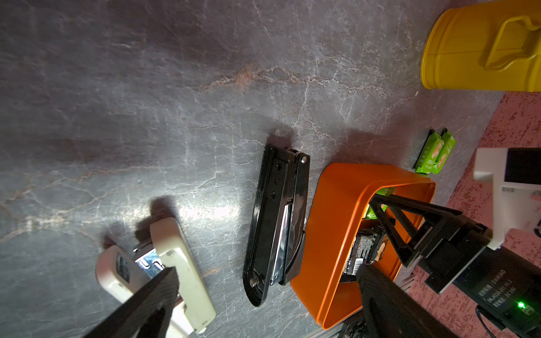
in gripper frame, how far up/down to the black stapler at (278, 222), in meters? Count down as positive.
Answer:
0.031
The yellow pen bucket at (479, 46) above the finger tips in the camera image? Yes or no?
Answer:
yes
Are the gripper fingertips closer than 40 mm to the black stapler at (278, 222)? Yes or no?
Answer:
no
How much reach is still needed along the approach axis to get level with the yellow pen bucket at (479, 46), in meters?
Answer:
0.177
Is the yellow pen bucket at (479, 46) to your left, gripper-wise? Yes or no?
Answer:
no
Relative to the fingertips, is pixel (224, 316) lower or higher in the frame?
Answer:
lower
